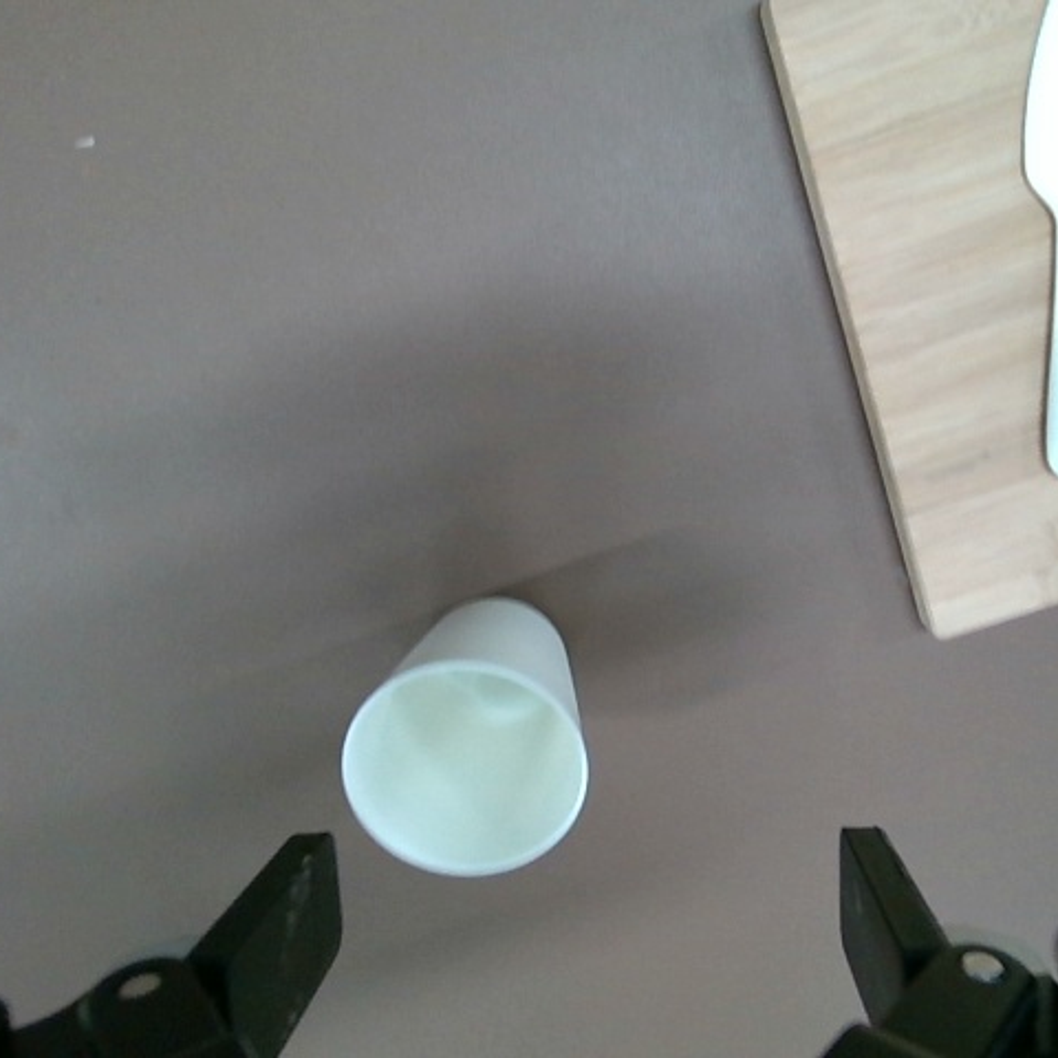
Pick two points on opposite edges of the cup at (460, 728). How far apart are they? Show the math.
Real span ≈ 7.6 cm
Edges: (399, 668), (565, 833)
Apparent span = √((565 − 399)² + (833 − 668)²) = 234 px
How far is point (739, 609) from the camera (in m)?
0.343
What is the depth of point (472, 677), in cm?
34.6
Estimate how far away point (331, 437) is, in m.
0.316
